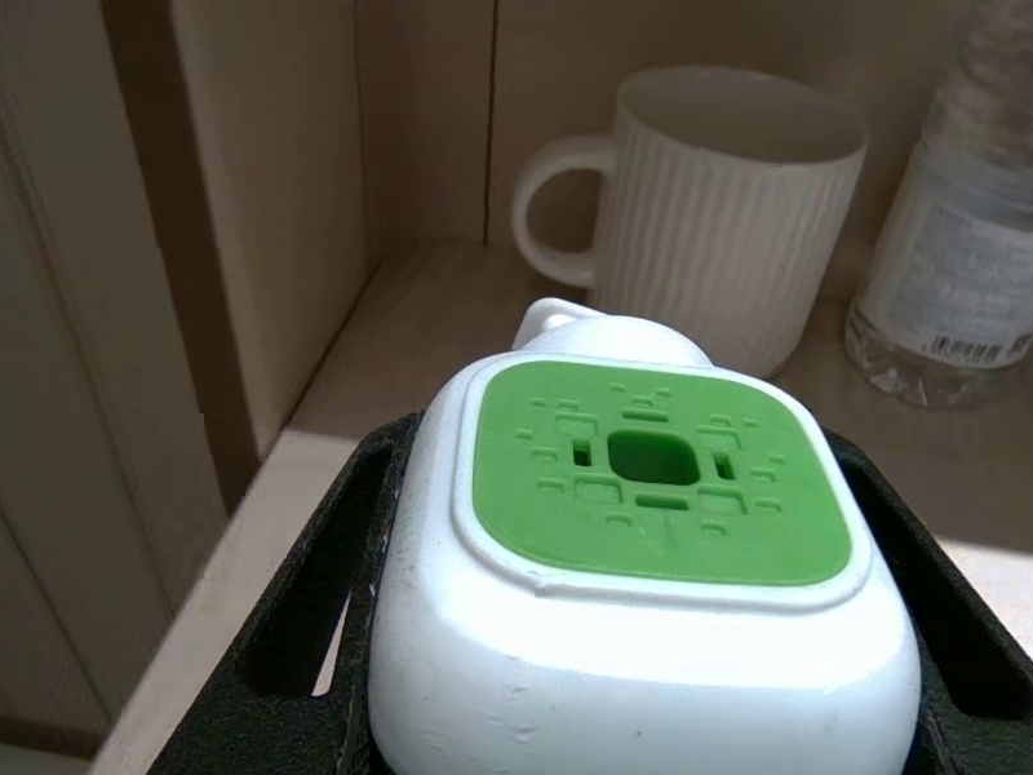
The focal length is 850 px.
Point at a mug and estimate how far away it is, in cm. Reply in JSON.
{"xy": [726, 163], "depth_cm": 27.2}
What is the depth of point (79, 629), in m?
0.830
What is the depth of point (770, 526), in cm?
7.3
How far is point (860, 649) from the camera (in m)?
0.068
